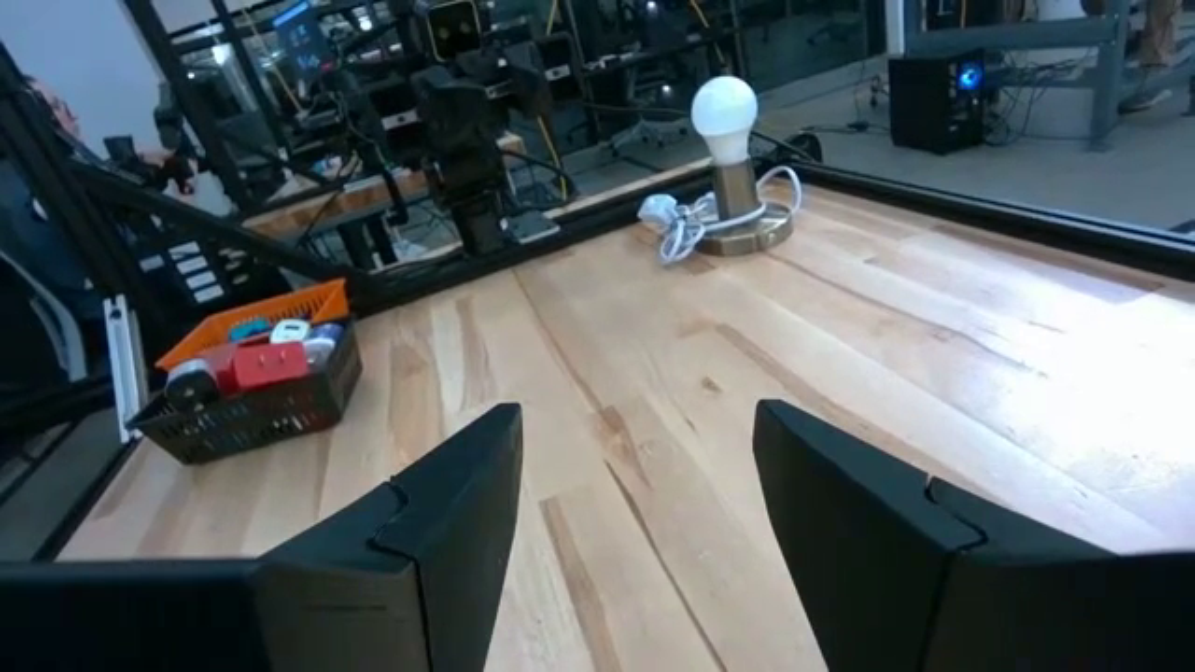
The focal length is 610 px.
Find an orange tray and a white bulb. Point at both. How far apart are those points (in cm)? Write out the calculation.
Orange tray: at (318, 305), depth ≈ 61.9 cm
White bulb: at (723, 101), depth ≈ 57.2 cm
Gap in the image plane ≈ 44.4 cm
Depth gap = 61.9 - 57.2 = 4.7 cm
Distance = sqrt(gap in the image plane^2 + depth gap^2) = sqrt(44.4^2 + 4.7^2) = 44.6 cm
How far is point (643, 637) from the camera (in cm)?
24.8
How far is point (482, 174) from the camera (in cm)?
65.7
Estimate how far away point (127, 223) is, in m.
0.608
